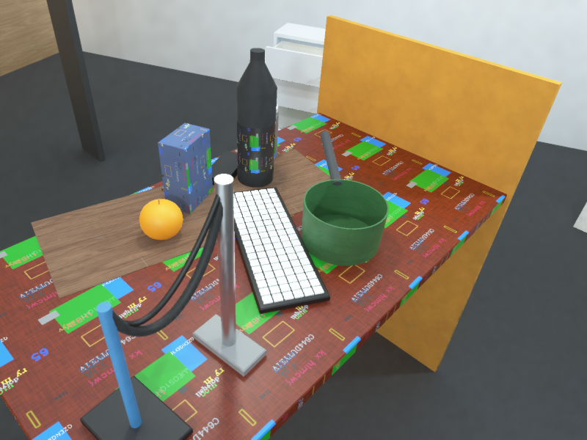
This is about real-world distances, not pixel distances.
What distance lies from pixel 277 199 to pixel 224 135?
6.378ft

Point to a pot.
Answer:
[342,212]

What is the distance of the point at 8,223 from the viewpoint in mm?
2091

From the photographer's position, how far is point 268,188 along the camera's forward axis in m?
1.084

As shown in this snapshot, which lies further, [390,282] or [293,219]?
[293,219]

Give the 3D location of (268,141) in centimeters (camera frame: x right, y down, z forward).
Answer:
(-5.6, -17.9, 104.5)

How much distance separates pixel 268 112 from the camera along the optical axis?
1.000m

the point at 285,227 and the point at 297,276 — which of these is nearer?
the point at 297,276

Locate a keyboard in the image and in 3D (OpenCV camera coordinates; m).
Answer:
(274, 253), at (-0.037, 0.065, 0.901)

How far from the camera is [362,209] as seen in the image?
3.307 feet

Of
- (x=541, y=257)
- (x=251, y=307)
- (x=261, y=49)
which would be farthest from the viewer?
(x=541, y=257)

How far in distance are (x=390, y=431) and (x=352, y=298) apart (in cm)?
80.4

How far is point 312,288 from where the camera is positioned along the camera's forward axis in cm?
83.5

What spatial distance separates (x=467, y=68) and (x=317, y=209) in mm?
500

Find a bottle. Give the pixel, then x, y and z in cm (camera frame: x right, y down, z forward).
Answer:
(256, 122), at (-8.1, -21.2, 100.4)

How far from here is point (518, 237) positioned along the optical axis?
2.251 m

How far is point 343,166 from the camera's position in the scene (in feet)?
3.987

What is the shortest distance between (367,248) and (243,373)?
1.144ft

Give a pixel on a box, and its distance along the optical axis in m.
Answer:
[186,166], 0.936 m

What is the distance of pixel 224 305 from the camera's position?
0.668m

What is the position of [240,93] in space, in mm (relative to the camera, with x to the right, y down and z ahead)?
(-113, -269, 979)
